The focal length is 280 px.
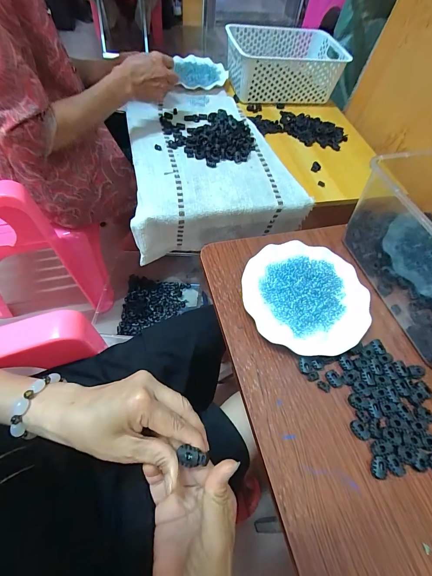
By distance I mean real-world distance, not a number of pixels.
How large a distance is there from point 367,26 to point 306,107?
253 millimetres

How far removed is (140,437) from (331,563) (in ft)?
0.755

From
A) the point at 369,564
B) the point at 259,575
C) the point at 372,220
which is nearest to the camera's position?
the point at 369,564

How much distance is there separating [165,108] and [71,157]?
0.904 feet

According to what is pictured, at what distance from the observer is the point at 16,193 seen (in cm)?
52.4

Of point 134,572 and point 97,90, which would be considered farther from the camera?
point 97,90

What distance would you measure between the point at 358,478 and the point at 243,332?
8.30 inches

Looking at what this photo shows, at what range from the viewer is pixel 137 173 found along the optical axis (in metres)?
0.590

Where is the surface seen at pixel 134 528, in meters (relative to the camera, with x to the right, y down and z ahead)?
(-0.096, 0.284, 0.333)

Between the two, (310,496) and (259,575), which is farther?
(259,575)

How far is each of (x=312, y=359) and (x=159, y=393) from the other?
214 mm

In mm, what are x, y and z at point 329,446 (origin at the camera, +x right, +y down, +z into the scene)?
(135, 188, 334)

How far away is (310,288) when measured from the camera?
417 millimetres

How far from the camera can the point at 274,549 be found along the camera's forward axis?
648mm

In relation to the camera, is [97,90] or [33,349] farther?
[97,90]

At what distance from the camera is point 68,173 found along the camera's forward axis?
619 mm

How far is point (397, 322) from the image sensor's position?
431mm

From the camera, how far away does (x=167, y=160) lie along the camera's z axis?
2.039 feet

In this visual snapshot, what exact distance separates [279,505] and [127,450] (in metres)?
0.180

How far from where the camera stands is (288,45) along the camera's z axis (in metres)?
0.893

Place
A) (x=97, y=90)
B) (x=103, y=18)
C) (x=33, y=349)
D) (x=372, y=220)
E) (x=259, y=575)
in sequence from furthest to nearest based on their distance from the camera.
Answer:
(x=103, y=18) > (x=259, y=575) > (x=97, y=90) > (x=372, y=220) > (x=33, y=349)

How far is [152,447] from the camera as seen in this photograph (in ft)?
0.799

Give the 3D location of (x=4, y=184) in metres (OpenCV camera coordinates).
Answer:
(-0.401, -0.196, 0.535)
